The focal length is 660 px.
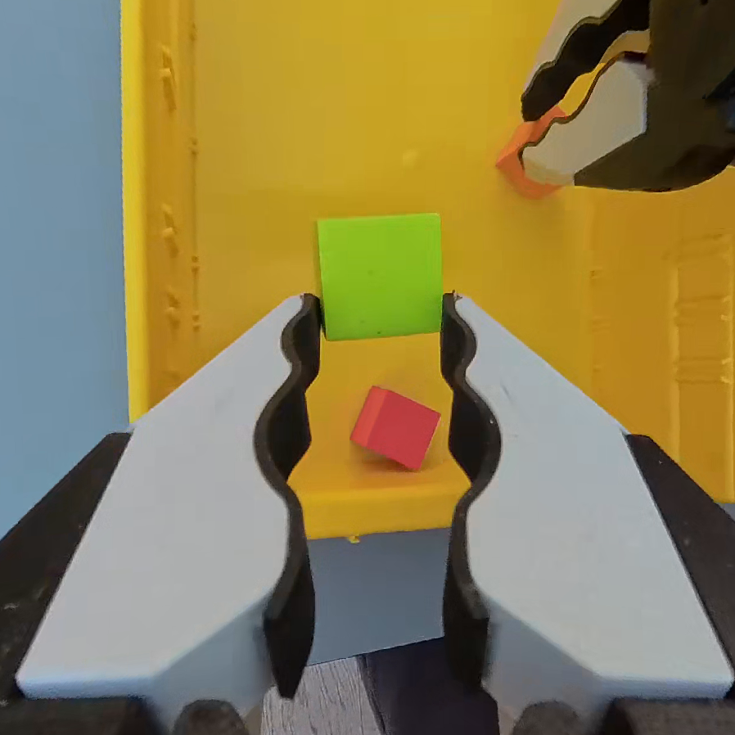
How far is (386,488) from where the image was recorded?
241mm

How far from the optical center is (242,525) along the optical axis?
81 mm

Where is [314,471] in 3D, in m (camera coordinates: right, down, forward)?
(-0.022, 0.044, 0.274)

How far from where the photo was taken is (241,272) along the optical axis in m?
0.273

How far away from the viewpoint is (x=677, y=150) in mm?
157

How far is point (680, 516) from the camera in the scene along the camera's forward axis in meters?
0.081

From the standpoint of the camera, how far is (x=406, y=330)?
14.3 cm

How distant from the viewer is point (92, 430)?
10.19 inches

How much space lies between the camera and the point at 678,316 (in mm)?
264

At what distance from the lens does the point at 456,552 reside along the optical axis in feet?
0.248

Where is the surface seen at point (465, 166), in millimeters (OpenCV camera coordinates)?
(45, -91, 298)

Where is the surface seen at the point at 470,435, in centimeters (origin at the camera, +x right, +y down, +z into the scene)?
(1.7, 1.1, 10.6)
